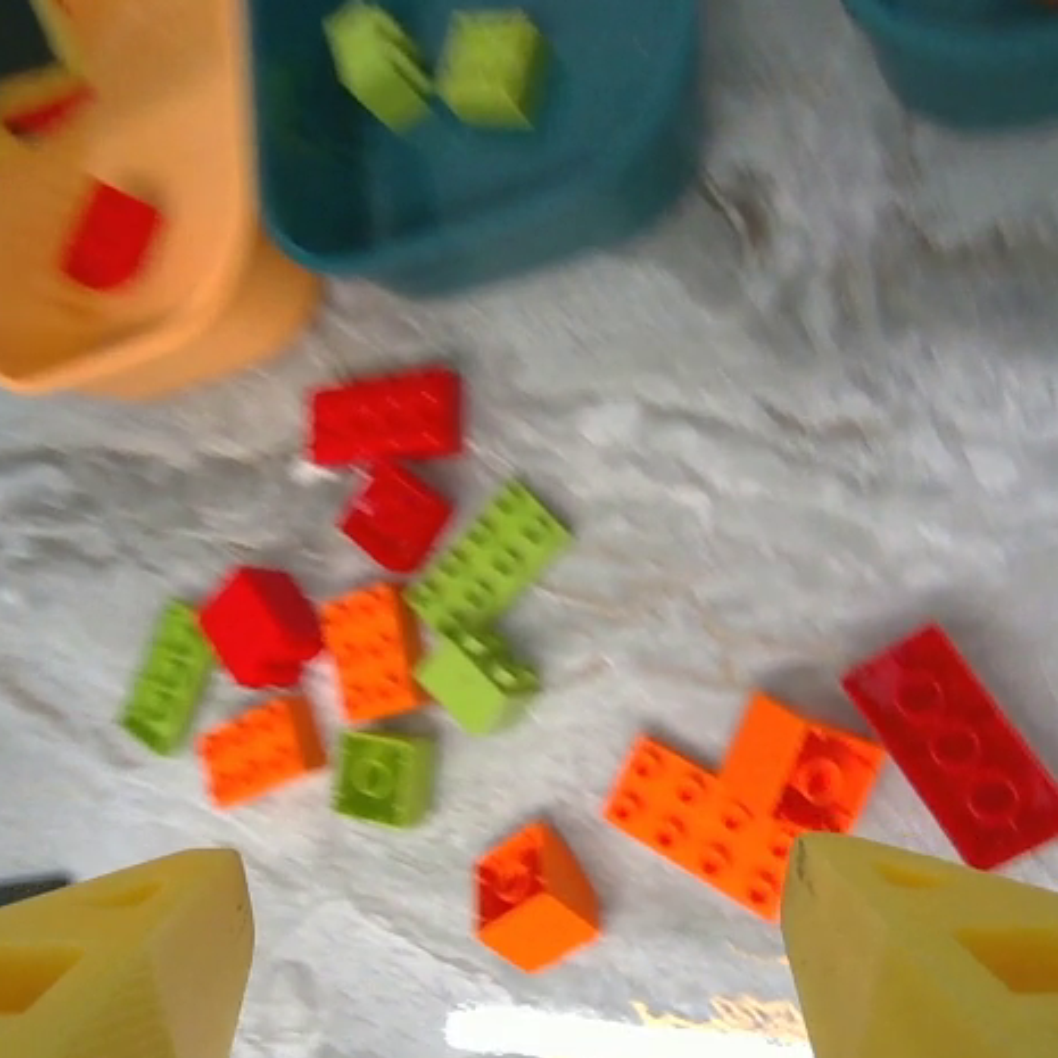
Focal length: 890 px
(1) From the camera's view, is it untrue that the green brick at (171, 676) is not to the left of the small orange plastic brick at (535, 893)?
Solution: yes
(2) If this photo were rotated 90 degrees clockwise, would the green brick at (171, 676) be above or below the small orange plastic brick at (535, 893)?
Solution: above
